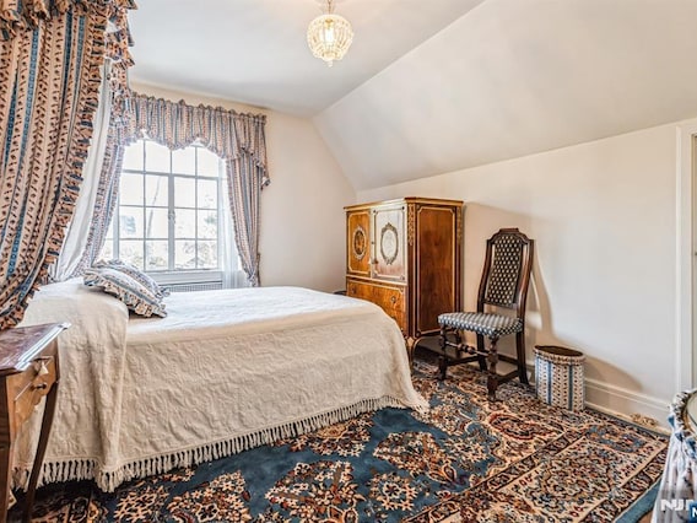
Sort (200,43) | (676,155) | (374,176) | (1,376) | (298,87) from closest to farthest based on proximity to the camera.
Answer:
(1,376), (676,155), (200,43), (298,87), (374,176)

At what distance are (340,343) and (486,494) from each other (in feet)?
3.57

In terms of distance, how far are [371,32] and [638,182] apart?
83.1 inches

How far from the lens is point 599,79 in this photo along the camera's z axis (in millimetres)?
2353

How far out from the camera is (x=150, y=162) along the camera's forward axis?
3.71 m

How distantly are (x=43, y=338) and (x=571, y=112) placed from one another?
3.23 metres

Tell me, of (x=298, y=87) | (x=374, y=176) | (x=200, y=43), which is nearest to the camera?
(x=200, y=43)

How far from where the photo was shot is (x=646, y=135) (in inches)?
95.4

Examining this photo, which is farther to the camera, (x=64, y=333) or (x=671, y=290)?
(x=671, y=290)

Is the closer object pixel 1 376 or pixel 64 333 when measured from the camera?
pixel 1 376

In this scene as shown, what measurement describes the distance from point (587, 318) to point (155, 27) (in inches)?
149

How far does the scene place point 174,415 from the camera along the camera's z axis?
1.81 m

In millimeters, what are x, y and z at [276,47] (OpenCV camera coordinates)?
(-566, -1681, 2854)

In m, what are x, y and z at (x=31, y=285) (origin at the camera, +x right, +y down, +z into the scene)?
(-1.13, 0.09, 1.28)

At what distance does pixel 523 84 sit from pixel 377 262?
6.23ft

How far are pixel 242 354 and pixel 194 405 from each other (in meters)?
0.34

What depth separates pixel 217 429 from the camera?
75.4 inches

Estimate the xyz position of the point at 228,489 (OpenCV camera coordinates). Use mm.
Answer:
(-555, 1054, 1677)

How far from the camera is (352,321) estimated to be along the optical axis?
2.41m

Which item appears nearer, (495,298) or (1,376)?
(1,376)

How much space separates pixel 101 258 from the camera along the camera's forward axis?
3.36 meters

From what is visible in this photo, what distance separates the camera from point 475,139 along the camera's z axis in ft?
10.8

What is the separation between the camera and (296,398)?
7.04ft
